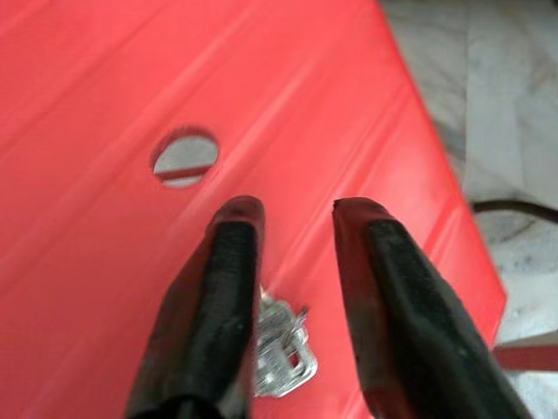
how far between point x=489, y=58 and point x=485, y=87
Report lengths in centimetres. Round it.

9 centimetres

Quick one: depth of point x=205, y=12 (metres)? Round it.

0.18 metres

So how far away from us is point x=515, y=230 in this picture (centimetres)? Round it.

62 centimetres

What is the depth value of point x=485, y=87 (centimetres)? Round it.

77 centimetres

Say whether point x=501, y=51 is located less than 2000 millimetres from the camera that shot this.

yes

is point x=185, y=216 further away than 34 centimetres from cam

no

